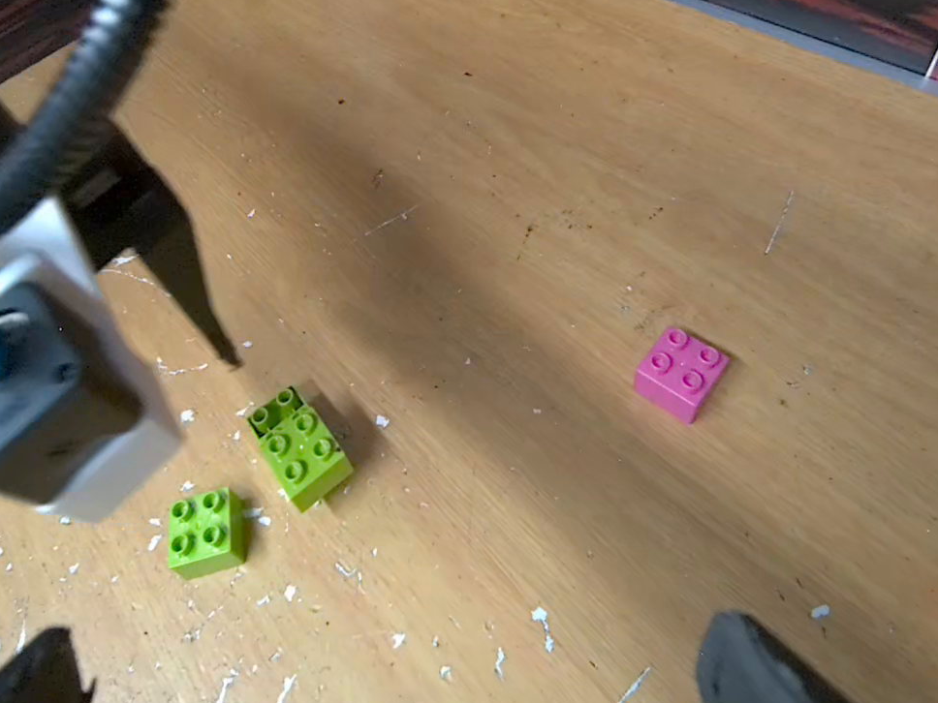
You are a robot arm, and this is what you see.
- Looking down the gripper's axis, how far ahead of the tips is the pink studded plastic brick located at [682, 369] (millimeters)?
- 205 millimeters.
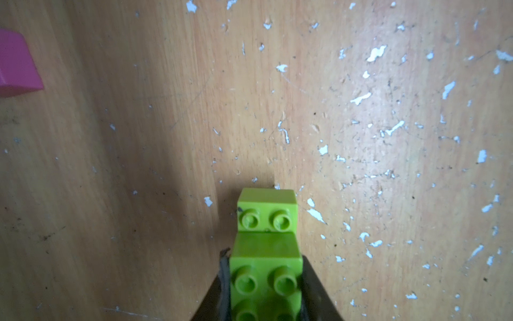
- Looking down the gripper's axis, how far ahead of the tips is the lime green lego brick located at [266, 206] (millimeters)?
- 8 millimeters.
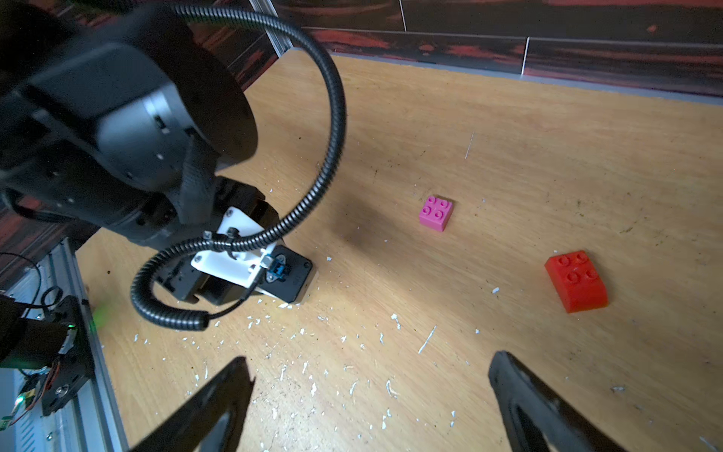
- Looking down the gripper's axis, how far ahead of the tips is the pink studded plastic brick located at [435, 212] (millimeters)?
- 218 millimeters.
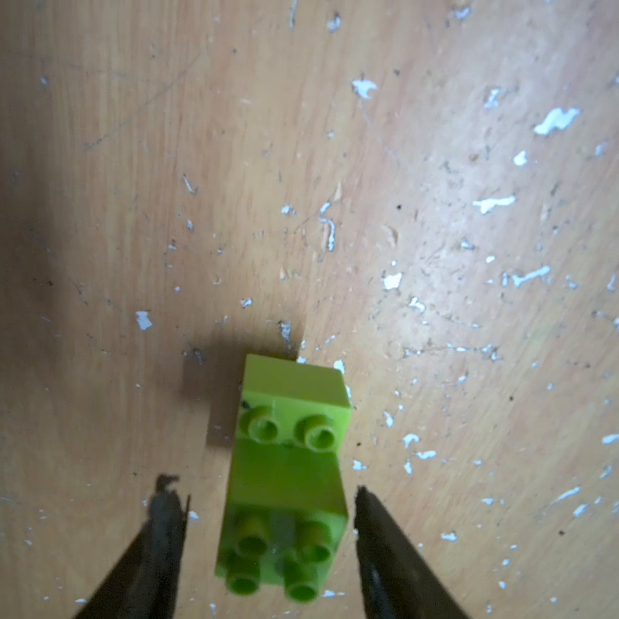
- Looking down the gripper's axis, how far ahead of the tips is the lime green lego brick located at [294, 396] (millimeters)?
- 13 millimeters.
